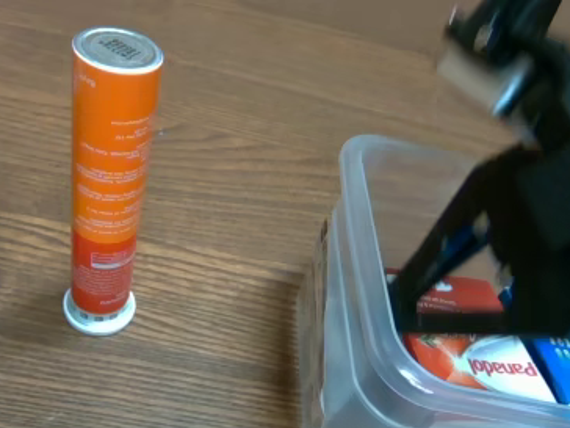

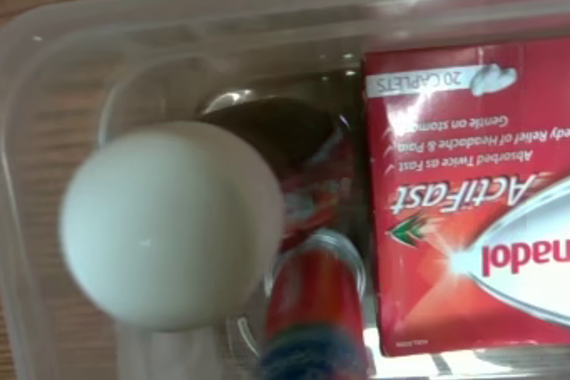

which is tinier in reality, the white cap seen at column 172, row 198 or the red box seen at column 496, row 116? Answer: white cap
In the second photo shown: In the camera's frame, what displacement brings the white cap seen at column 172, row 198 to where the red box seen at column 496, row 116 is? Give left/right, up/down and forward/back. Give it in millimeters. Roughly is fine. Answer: 67 right, then 28 up, then 75 forward
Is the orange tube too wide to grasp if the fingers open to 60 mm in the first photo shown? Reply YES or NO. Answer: NO
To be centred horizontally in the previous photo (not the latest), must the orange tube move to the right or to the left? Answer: right
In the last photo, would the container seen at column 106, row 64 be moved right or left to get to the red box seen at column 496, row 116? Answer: right
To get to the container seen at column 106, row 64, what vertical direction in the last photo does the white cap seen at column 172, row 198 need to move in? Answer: up
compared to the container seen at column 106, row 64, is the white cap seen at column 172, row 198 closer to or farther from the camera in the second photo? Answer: closer
